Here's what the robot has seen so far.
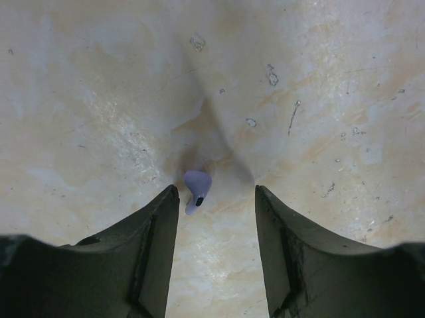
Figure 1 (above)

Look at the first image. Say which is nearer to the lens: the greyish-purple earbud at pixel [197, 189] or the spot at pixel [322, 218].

greyish-purple earbud at pixel [197, 189]

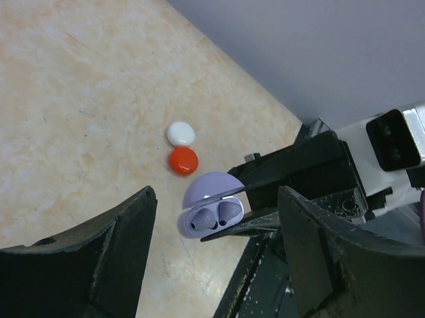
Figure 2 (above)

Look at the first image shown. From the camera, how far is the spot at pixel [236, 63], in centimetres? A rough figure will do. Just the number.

12

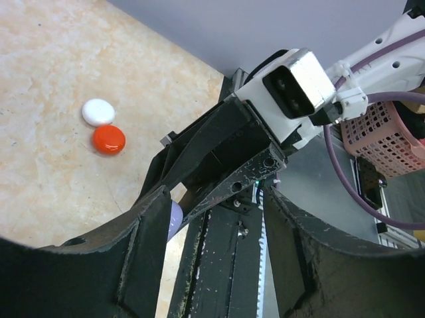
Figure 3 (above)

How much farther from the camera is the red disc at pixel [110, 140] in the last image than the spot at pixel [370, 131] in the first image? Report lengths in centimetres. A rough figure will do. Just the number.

26

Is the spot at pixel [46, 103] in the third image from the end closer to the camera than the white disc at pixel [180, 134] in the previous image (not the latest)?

yes

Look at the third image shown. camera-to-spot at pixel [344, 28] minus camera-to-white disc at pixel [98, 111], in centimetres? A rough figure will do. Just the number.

18

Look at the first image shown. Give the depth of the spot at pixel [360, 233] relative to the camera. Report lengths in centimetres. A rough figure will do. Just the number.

18

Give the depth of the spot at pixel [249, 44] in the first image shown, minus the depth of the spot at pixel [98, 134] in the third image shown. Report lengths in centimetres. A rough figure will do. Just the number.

-27

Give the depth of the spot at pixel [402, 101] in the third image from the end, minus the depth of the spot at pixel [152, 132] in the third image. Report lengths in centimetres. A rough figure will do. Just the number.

-34

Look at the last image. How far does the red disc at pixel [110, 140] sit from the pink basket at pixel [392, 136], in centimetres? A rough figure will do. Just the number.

70

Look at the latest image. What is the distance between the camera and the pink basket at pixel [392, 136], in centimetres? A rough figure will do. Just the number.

69

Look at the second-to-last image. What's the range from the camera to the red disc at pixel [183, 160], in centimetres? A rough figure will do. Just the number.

42

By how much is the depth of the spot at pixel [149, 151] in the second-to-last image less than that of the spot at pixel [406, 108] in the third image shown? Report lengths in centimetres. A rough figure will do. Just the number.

26

